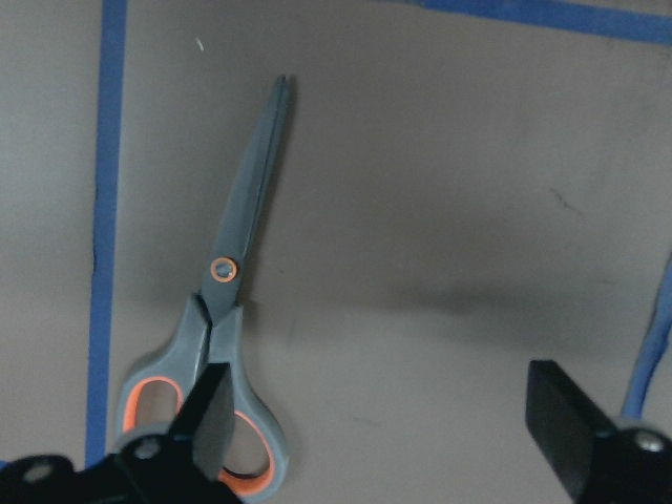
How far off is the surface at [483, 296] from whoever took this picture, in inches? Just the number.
7.8
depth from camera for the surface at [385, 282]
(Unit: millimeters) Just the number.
199
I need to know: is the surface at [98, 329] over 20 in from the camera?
no
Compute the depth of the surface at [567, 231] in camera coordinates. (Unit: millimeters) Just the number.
193
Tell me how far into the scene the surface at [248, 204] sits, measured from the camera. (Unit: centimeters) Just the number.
19.3
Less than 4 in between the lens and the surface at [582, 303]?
no
